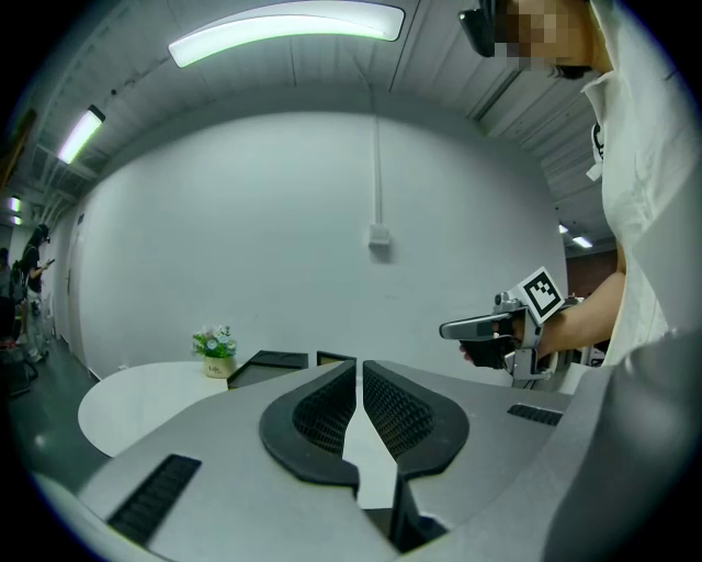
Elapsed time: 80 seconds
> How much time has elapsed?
80 seconds
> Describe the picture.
A fisheye view past a gripper's dark jaws shows a white table with a small potted plant, a pale wall, and a person on the right wearing a hand-mounted device with a black-and-white marker.
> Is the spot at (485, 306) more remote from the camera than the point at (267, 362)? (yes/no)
Yes.
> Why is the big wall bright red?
The wall isn't red; it's a plain whitish colour.
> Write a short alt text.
Fisheye gripper view of a room with a potted plant on a white table and a person in a white shirt at the right.
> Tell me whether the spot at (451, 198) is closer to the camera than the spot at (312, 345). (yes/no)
No.
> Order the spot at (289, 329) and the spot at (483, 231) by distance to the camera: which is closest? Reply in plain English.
I'd say the spot at (289, 329).
